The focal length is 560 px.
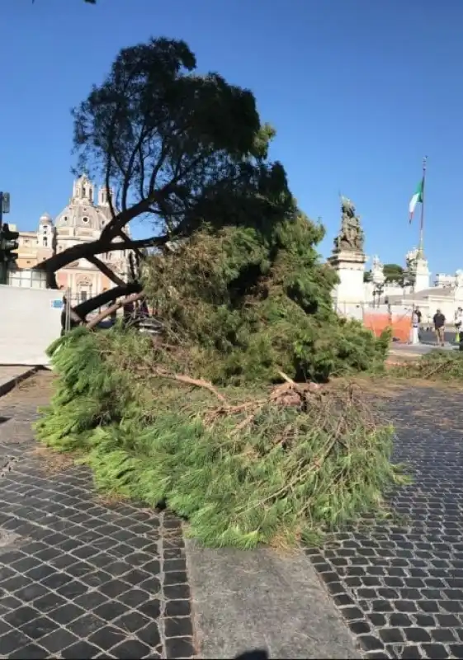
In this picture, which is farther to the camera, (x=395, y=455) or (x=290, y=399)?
(x=395, y=455)

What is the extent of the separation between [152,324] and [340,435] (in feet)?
12.0

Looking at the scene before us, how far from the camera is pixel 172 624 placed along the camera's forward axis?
288 centimetres

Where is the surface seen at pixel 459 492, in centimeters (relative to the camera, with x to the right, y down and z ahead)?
(209, 149, 517)

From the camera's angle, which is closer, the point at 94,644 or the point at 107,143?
the point at 94,644

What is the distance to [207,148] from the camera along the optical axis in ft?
37.1

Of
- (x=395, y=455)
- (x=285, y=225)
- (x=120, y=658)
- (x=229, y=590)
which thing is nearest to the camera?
(x=120, y=658)

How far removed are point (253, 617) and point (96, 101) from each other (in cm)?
1240

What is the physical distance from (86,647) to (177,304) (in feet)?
20.7

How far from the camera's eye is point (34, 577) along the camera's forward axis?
3.33m

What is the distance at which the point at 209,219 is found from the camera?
1047 centimetres

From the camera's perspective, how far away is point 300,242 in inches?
458

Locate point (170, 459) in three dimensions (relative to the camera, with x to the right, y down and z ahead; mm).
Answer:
(-475, 1005, 4379)

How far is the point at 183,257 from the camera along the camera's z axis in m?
9.62

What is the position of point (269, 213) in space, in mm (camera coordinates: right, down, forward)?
(764, -2350, 11328)

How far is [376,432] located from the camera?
456 cm

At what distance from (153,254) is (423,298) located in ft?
138

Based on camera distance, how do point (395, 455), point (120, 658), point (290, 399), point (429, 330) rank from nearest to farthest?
point (120, 658) → point (290, 399) → point (395, 455) → point (429, 330)

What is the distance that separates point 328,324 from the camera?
12.4 m

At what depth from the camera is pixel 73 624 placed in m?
2.87

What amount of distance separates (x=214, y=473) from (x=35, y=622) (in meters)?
1.50

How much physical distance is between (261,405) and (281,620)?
1.94 m

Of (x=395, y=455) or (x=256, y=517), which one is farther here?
(x=395, y=455)
